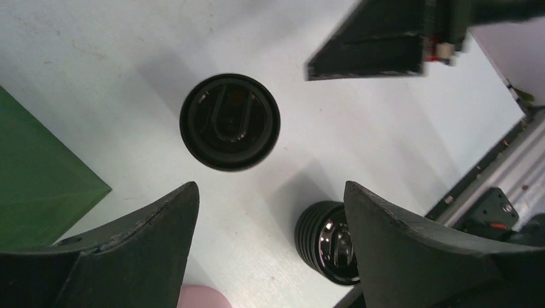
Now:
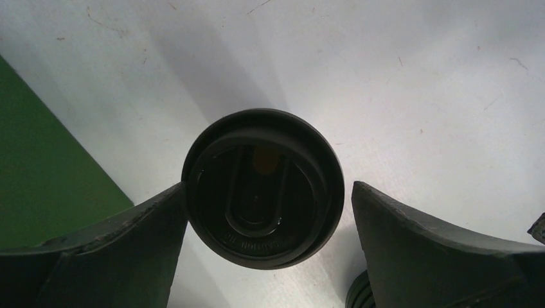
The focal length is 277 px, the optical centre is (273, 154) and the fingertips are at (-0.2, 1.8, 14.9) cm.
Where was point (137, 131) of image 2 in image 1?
[114, 127]
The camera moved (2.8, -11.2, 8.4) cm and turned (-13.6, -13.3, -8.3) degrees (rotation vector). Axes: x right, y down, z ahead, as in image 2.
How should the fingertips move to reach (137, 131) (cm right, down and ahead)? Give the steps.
Same point in image 1: (114, 127)
Lens distortion: small
With the camera's turn undone = (114, 127) rotated by (13.6, 13.3, 8.3) degrees = (194, 46)
Disparity in y = 46 - 131 = -85 px
Pixels from centre = 46 - 154 = -108 px
Depth = (focal length × move down - pixels from centre × move ahead) / disparity = (277 × (-11.2) - (-108) × 8.4) / (-85) = (-3102.4 - (-907.2)) / (-85) = -2195.2 / (-85) = 25.8 cm
Right of the camera = (x - centre x) × depth / focal length = (137 - 273) × 25.8 / 277 = -12.7 cm
Down from the camera = (y - centre y) × depth / focal length = (131 - 154) × 25.8 / 277 = -2.1 cm
From the fingertips = (right, down, depth) - fingertips = (-12.7, -2.1, 25.8) - (-0.2, 1.8, 14.9) = (-12.5, -3.9, 10.9) cm
Would the fingertips close on that exact spot? no
